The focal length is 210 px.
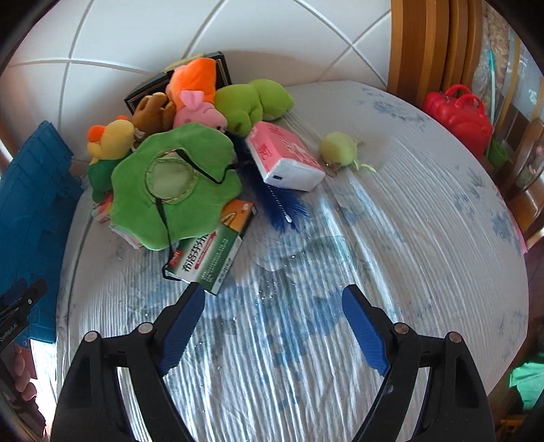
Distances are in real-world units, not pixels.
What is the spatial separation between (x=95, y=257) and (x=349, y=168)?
1.822 feet

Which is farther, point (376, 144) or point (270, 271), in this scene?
point (376, 144)

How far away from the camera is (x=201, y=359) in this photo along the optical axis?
225 millimetres

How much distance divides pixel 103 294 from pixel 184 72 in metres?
0.455

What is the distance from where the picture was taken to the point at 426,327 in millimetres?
195

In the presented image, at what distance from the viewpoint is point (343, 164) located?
329 mm

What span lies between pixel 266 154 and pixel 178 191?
14.0 cm

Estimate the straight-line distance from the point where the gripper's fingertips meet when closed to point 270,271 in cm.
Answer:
14.7

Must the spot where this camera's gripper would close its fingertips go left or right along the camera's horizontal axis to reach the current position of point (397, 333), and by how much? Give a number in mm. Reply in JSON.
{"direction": "right", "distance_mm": 51}

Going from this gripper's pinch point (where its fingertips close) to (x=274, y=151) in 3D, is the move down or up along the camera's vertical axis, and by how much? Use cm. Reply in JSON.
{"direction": "up", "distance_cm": 14.4}

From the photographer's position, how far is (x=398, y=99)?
477 millimetres

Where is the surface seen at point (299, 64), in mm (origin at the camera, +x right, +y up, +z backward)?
(92, 549, -525)

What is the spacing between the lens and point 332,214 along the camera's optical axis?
30.1 centimetres

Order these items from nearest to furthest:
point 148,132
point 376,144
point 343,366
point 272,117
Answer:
point 343,366 < point 148,132 < point 376,144 < point 272,117

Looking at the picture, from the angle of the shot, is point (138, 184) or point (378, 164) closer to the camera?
point (138, 184)

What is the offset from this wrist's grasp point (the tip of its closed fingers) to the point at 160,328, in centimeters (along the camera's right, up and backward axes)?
(-4.8, -0.5, 5.7)

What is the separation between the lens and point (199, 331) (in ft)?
0.804

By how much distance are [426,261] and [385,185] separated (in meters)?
0.146

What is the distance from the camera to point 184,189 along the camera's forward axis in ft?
0.953

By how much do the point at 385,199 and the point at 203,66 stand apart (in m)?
0.410

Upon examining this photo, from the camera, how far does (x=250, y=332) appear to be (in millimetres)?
238

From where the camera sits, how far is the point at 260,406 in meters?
0.186

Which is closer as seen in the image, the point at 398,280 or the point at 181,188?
the point at 398,280

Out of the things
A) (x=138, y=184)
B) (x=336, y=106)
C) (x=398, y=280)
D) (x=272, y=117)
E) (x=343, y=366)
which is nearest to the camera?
(x=343, y=366)

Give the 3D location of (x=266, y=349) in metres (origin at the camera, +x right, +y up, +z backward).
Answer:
(-0.006, -0.142, -0.223)

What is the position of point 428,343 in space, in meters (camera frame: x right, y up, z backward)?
(0.067, -0.048, -0.060)

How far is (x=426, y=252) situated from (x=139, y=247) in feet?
1.566
